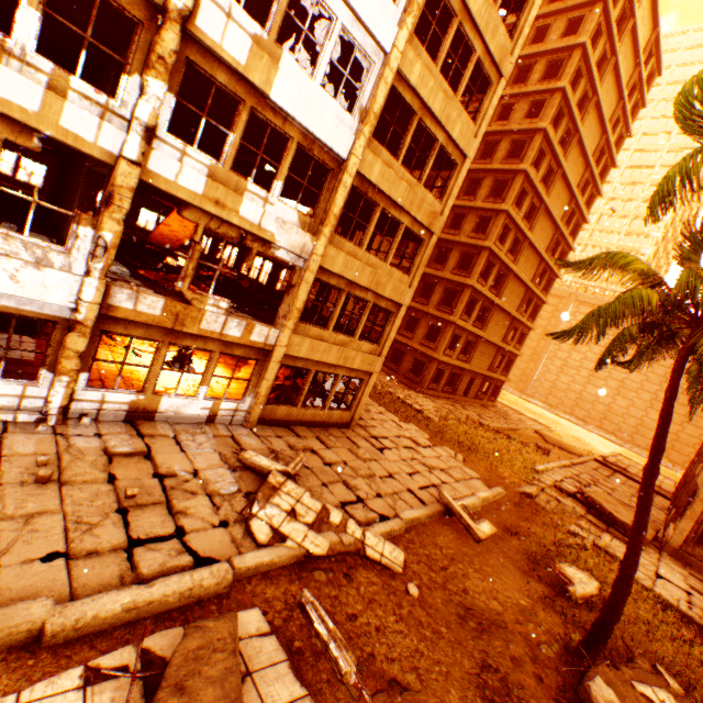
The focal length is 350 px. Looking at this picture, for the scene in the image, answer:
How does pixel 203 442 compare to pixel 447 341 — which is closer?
pixel 203 442

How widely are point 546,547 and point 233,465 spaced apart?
34.1 ft

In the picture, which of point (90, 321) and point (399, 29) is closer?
point (90, 321)

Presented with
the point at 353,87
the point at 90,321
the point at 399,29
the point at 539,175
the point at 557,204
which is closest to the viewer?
the point at 90,321

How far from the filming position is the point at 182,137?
16500 mm

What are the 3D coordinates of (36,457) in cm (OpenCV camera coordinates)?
(-599, 202, 669)

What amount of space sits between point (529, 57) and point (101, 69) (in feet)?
99.2

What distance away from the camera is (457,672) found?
19.0 ft

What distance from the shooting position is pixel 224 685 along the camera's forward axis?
370cm

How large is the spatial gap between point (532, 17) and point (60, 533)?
65.5 feet

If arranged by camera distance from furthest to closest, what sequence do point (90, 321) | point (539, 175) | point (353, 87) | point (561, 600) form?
point (539, 175)
point (353, 87)
point (561, 600)
point (90, 321)

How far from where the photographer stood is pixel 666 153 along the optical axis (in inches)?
2389

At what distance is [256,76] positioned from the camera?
26.0 feet

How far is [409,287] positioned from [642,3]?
3544cm

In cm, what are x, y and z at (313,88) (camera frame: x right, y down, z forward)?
(-96, -668, 893)

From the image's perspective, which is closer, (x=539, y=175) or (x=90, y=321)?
(x=90, y=321)

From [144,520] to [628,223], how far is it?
81.4 metres

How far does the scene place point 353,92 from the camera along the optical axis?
41.9 feet

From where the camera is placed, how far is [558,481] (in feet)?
56.8

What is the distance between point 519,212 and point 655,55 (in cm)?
2286

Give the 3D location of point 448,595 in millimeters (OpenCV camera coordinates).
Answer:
(2135, 5367, 7719)

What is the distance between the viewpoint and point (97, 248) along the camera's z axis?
7297 millimetres

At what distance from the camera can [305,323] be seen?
11.6 m
